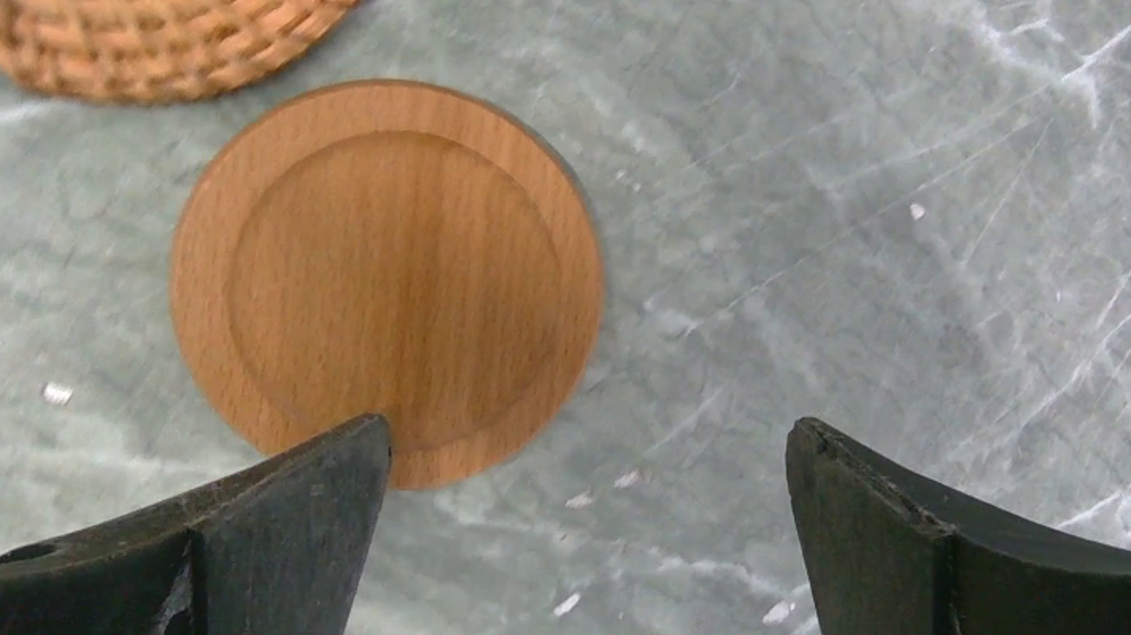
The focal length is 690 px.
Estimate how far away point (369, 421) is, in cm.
14.3
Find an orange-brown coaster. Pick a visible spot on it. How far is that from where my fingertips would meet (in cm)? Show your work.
Where the fingertips would meet: pixel (584, 434), depth ~ 14.9 cm
Orange-brown coaster: pixel (386, 278), depth ~ 15.0 cm
Forward = object depth - fingertip depth = 15.0 - 14.9 = 0.1 cm
Right of the fingertips ~ -4.3 cm
Down from the fingertips ~ -3.4 cm
Distance = sqrt(forward**2 + right**2 + down**2) = sqrt(0.1**2 + (-4.3)**2 + (-3.4)**2) = 5.5 cm
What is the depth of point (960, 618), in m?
0.07
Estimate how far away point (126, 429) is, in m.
0.14
